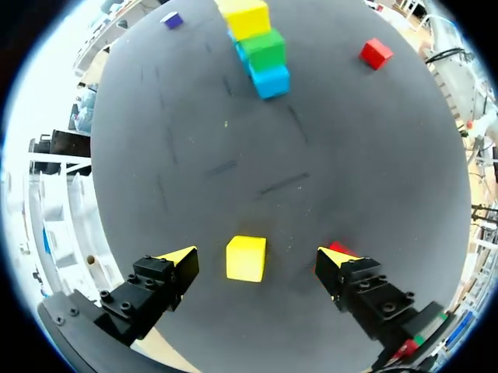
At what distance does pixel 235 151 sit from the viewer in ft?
0.498

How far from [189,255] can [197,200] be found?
3.11 inches

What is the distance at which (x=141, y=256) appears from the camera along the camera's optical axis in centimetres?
17.6

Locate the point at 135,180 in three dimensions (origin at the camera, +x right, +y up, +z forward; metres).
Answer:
(-0.159, 0.013, 0.173)

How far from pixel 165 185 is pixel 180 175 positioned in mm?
23

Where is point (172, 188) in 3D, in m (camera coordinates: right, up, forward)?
(-0.092, 0.002, 0.164)

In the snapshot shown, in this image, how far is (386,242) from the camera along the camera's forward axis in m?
0.129

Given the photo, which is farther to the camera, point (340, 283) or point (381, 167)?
point (381, 167)

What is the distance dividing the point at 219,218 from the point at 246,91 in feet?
0.440

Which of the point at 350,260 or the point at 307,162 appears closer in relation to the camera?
the point at 350,260

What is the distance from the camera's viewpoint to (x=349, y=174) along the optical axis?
0.447 feet

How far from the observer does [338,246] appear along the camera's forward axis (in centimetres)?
13.9

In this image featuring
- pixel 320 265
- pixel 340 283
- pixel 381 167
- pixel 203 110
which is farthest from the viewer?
pixel 203 110

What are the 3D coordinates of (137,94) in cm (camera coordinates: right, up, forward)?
(-18.6, 15.1, 17.4)

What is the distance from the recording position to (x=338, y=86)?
0.134 meters

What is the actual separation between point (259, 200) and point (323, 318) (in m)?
0.168

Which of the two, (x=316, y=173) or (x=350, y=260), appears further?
(x=316, y=173)

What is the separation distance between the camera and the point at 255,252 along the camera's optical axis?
0.125 m

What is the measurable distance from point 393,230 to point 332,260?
11.1 cm

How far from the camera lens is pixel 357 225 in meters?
0.136

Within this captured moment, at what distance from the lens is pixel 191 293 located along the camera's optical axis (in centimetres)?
16.4

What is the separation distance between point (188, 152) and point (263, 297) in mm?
176

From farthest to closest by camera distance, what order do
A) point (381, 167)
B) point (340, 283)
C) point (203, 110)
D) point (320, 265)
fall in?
point (203, 110)
point (381, 167)
point (320, 265)
point (340, 283)
